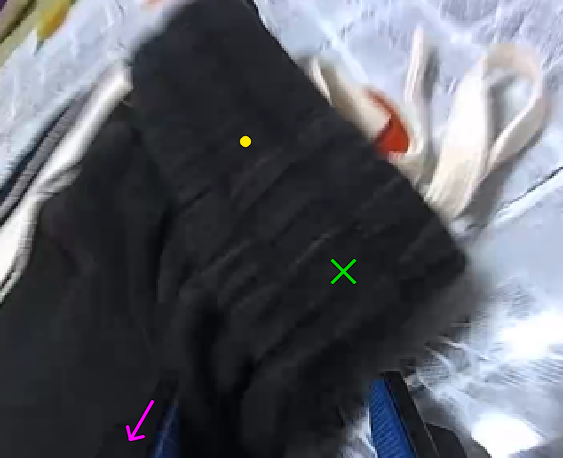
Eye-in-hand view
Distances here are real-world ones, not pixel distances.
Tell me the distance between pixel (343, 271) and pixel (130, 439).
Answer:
around 6.0 centimeters
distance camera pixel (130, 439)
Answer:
around 8.5 centimeters
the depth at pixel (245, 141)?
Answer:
around 13.5 centimeters
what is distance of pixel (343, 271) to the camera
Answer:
around 11.6 centimeters
